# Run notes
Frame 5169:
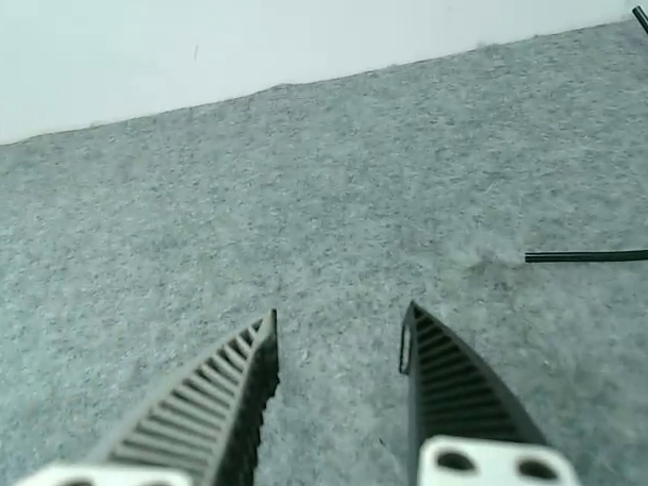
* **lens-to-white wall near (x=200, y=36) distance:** 42.5 centimeters
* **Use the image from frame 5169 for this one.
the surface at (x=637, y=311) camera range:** 22.7 centimeters
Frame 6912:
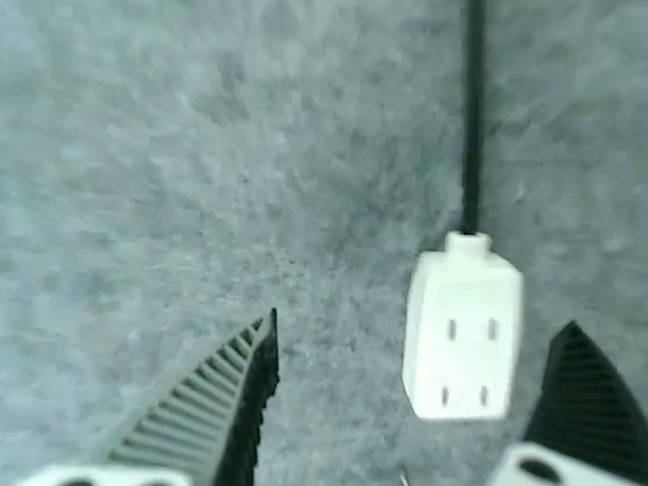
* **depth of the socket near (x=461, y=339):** 14.3 centimeters
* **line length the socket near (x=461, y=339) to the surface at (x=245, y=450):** 7.7 centimeters
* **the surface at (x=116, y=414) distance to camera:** 17.0 centimeters
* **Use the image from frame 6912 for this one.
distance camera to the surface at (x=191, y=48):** 14.5 centimeters
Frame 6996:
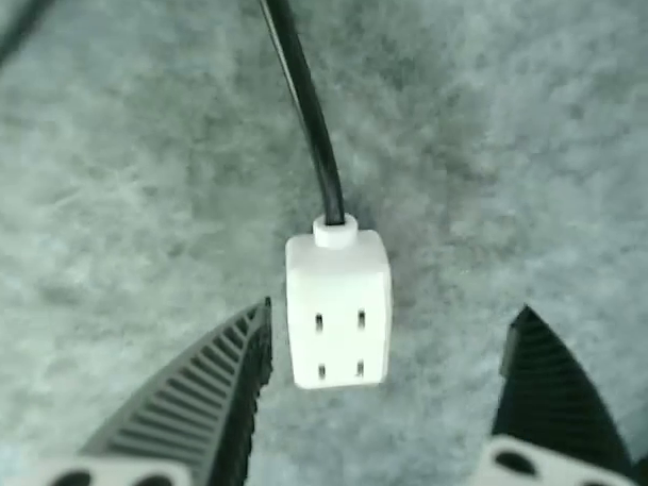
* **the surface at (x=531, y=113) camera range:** 13.3 centimeters
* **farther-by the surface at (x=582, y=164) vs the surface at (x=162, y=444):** 6.1 centimeters
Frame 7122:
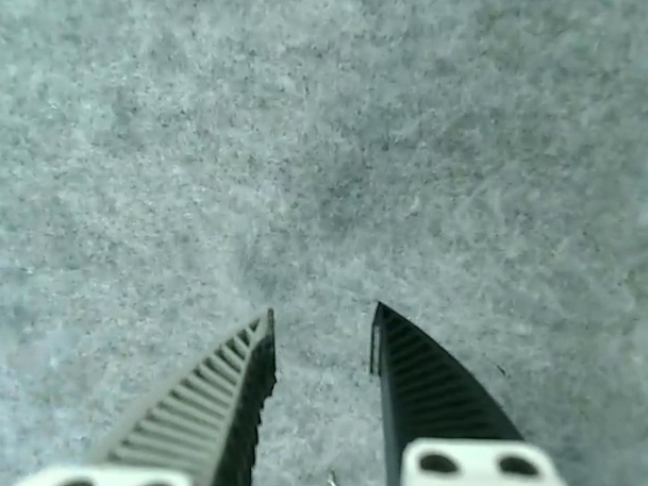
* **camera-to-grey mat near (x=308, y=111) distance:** 15.3 centimeters
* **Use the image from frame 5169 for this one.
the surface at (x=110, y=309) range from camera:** 30.4 centimeters
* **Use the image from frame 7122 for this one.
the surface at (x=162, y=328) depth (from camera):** 16.9 centimeters
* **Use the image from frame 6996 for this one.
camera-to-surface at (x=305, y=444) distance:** 19.6 centimeters
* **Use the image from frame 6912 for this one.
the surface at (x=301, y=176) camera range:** 15.3 centimeters
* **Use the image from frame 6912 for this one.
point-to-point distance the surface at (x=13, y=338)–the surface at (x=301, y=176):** 11.2 centimeters
